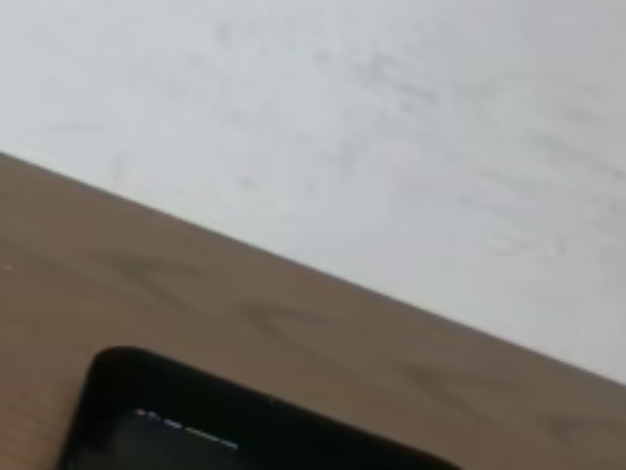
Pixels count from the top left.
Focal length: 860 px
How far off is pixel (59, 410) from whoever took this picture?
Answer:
About 37.6 cm from the camera.
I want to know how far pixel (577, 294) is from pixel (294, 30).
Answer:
Roughly 27.6 cm in a straight line.
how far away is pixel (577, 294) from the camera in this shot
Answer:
Pixel (577, 294) sits about 65.7 cm away.
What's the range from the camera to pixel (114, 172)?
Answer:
It's about 60.1 cm away.
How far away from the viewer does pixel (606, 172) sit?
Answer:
62.2 cm or so.
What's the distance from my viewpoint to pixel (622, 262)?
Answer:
Its depth is about 64.9 cm.
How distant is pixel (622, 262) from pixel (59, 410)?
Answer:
They're about 42.7 cm apart.
